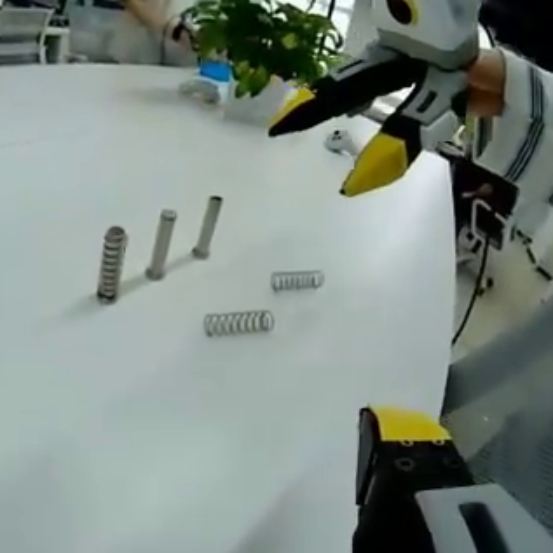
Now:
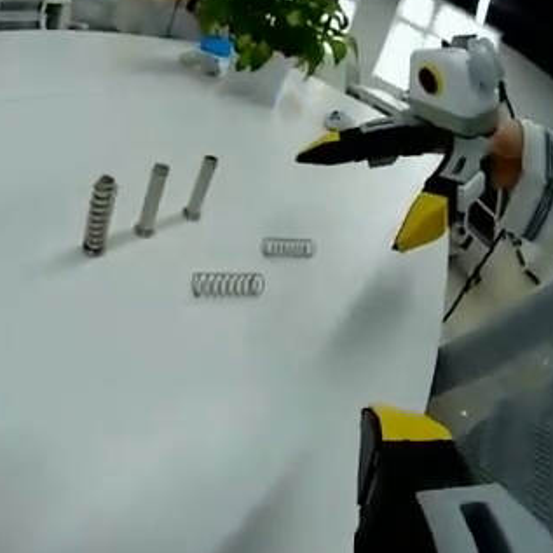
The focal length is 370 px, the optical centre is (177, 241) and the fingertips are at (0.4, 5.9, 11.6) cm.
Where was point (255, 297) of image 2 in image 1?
[266, 333]
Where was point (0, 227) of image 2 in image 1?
[14, 277]
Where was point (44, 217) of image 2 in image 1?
[54, 263]
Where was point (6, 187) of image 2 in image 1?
[16, 235]
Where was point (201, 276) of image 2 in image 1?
[213, 317]
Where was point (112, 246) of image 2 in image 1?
[125, 292]
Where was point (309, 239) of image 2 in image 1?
[317, 270]
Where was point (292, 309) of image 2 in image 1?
[301, 342]
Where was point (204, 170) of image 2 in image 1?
[211, 210]
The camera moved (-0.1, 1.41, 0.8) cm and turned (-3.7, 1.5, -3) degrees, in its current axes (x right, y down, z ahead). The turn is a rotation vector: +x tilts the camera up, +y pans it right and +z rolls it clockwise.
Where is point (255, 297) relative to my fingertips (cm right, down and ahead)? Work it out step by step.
Match in image 1: (266, 333)
Lens distortion: too large to triangulate
Depth by eye ≈ 26.4 cm
Right of the camera ≈ 5.7 cm
Down from the camera ≈ 4.1 cm
Offset = (right, down, depth) - fingertips = (5.7, 4.1, 26.4) - (0.4, 5.9, 11.6) = (5.3, -1.8, 14.8) cm
Between the fingers? no
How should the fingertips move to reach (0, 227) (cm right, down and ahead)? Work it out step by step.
Match in image 1: (14, 277)
Lens distortion: too large to triangulate
Depth by eye ≈ 24.9 cm
Right of the camera ≈ -12.9 cm
Down from the camera ≈ -1.0 cm
Offset = (right, down, depth) - fingertips = (-12.9, -1.0, 24.9) - (0.4, 5.9, 11.6) = (-13.3, -6.9, 13.3) cm
Between the fingers? no
